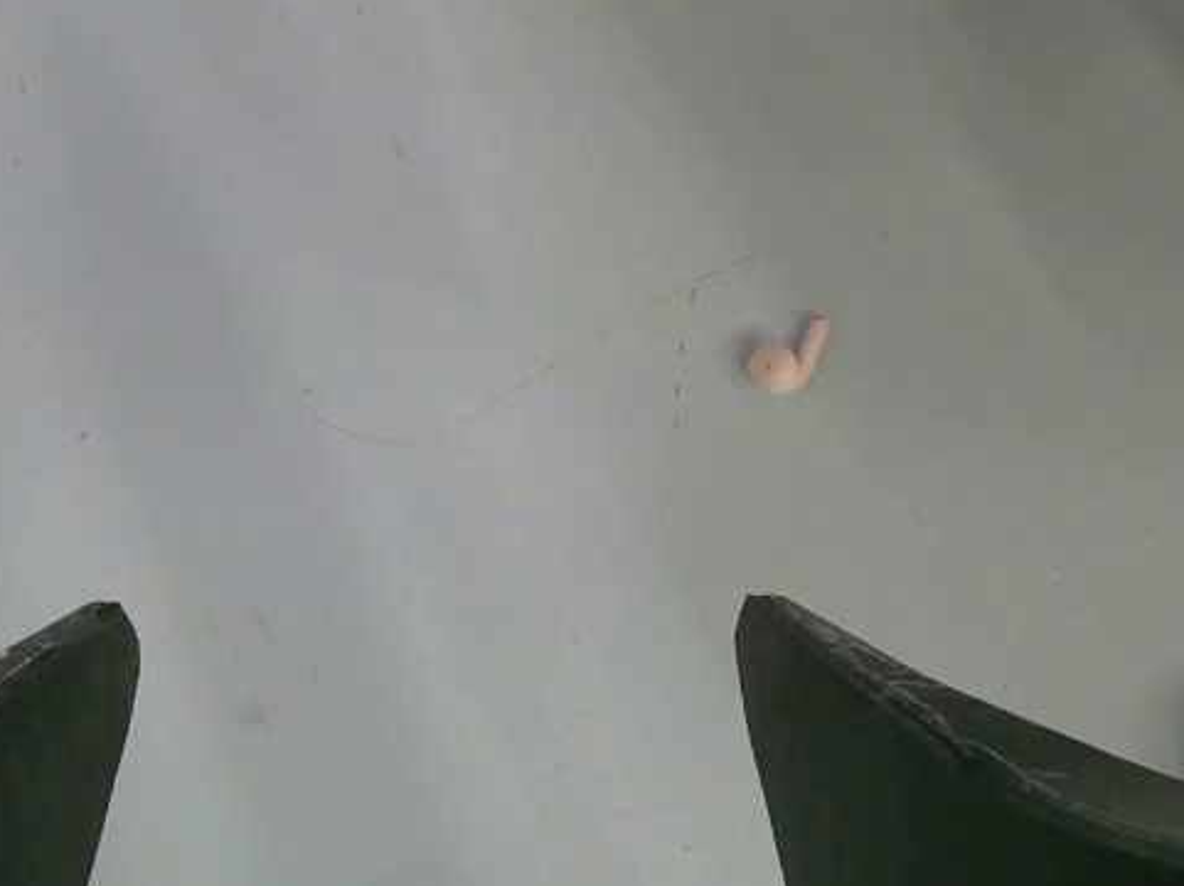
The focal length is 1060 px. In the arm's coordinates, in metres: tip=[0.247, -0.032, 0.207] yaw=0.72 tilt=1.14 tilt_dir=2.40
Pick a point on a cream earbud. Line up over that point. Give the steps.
Cream earbud: at (779, 365)
Spot straight below the gripper: (588, 704)
Gap right in the image ≈ 0.067 m
Gap up in the image ≈ 0.106 m
Image right, in the arm's axes = (cos(yaw), sin(yaw)) = (cos(0.72), sin(0.72)) = (0.752, 0.659)
Image up, in the arm's axes = (-sin(yaw), cos(yaw)) = (-0.659, 0.752)
Move = gap right × image right + gap up × image up = 0.067 × (0.752, 0.659) + 0.106 × (-0.659, 0.752) = (-0.019, 0.124) m
Goal = tip + move = (0.247, -0.032) + (-0.019, 0.124) = (0.228, 0.092) m
Length of the move = √((-0.019)² + 0.124²) = 0.125 m
Lined up before the move (within 0.02 m)? 0.125 ≥ 0.02, so no
